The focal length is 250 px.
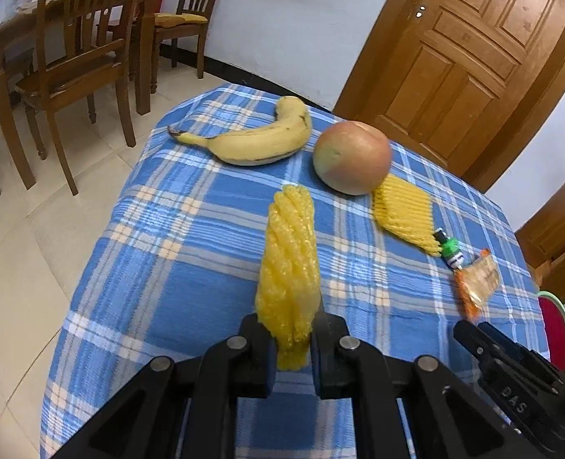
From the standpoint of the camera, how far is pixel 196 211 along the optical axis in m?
0.172

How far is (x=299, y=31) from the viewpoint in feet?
3.557

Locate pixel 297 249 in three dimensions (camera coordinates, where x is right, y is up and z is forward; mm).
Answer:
(6, -8, 98)

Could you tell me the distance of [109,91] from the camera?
1149mm

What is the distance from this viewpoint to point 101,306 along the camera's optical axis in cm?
11.5

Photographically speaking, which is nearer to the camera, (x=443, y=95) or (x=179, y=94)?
(x=443, y=95)

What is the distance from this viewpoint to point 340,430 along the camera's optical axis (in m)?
0.109

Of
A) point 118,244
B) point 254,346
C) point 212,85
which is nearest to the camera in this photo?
point 254,346

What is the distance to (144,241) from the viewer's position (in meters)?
0.147

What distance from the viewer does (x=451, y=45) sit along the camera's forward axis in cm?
86.2

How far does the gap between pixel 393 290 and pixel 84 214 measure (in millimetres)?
975

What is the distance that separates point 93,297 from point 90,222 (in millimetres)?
820

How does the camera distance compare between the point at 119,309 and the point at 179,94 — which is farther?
the point at 179,94

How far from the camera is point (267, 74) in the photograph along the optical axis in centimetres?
136.2

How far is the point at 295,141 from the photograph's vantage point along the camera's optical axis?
0.211 meters

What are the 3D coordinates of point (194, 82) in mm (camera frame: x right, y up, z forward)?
(-606, 979, 1421)

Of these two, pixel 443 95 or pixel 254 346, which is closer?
pixel 254 346

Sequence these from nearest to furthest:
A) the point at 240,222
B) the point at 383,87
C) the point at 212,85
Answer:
the point at 240,222 → the point at 383,87 → the point at 212,85

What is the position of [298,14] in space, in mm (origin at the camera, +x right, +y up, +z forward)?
(67, 1179, 1010)

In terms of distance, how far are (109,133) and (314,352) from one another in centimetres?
133.5

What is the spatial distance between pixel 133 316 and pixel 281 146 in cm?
16.7

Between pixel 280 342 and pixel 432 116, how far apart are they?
62.20 inches

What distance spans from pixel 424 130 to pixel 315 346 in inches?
62.86
